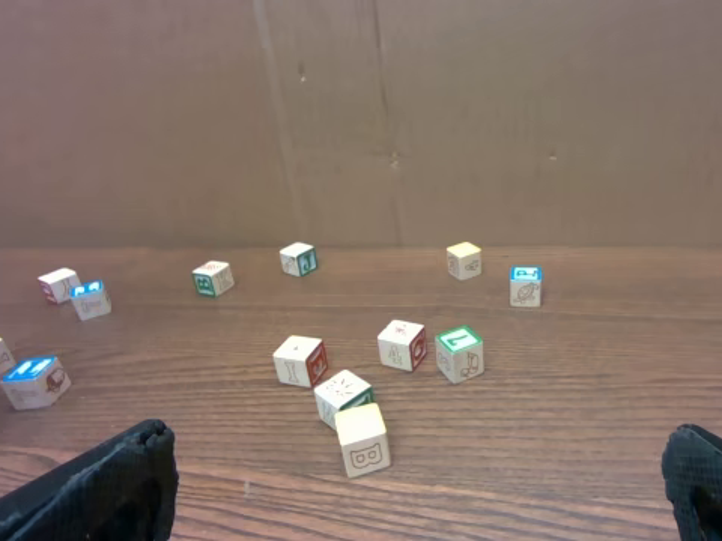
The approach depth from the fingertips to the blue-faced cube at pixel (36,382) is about 245 millimetres.
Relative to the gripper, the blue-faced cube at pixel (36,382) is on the left.
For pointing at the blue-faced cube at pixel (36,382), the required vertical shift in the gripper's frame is down.
